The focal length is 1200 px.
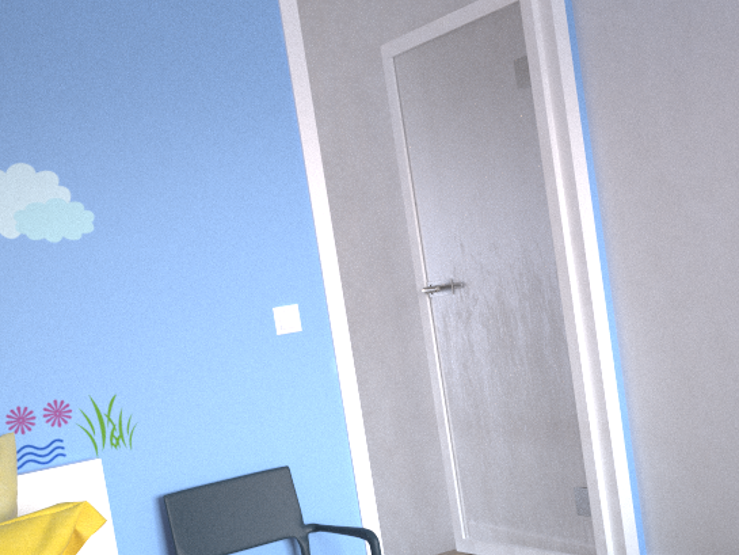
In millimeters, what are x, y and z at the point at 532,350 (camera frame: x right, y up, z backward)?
(588, -264, -4323)

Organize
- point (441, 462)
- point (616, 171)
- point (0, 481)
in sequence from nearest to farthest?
point (0, 481), point (616, 171), point (441, 462)

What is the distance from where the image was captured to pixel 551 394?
4263 millimetres

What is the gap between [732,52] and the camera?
349 centimetres

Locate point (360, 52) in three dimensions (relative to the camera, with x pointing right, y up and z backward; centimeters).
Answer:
(-4, 98, -541)

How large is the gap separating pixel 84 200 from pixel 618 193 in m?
1.74

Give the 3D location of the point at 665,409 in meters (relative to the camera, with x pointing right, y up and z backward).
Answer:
(0.98, -0.43, -3.92)

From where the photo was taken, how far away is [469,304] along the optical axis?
15.1ft

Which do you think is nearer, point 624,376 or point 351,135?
point 624,376

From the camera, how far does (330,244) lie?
3.60 m

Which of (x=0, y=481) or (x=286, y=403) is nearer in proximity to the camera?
(x=0, y=481)

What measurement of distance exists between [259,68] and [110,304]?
820mm

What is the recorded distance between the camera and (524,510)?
14.7ft

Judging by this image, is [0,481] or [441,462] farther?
[441,462]

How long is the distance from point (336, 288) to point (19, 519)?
4.27ft

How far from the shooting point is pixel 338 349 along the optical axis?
3.59 meters

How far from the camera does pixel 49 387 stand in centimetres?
320

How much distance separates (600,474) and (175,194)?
1758 mm

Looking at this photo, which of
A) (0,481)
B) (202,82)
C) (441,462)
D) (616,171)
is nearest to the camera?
(0,481)

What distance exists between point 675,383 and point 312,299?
1227 mm

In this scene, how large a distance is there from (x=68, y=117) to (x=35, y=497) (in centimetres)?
101

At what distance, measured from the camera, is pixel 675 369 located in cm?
385

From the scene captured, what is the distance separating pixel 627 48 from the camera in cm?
388
